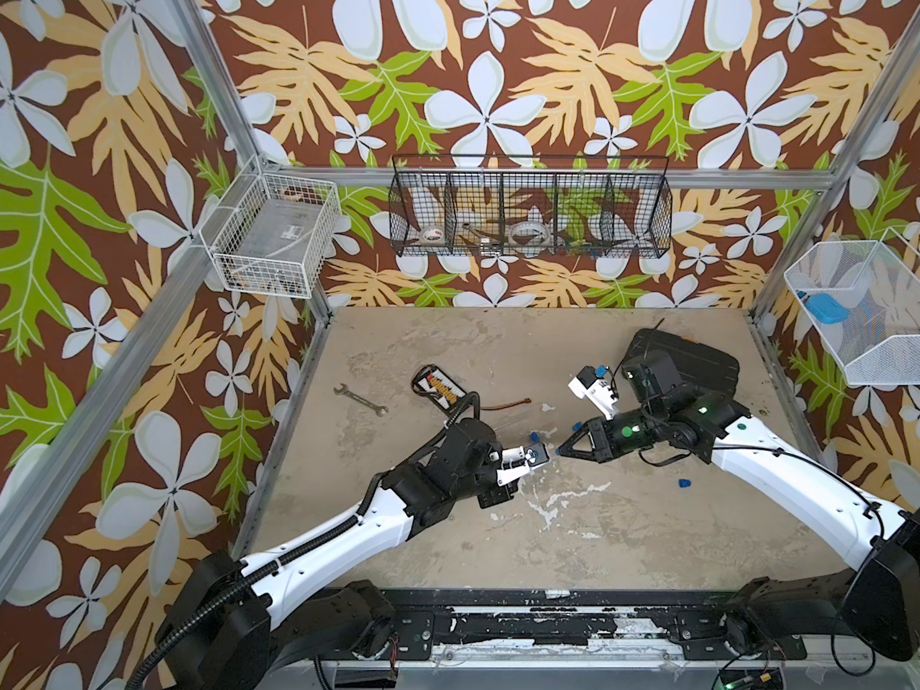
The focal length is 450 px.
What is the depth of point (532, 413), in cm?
103.6
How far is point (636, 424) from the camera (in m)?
0.657
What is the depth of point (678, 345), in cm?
107.0
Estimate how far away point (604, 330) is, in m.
1.200
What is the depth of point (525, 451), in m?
0.688
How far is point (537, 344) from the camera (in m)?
1.170
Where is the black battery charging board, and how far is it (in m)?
(430, 380), 1.062 m
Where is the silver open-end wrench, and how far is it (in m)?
(381, 410), 1.029 m
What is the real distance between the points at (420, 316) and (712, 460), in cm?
87.0
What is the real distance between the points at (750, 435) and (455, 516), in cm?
57.1
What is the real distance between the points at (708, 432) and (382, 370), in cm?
79.5
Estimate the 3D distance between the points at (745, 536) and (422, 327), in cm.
87.0
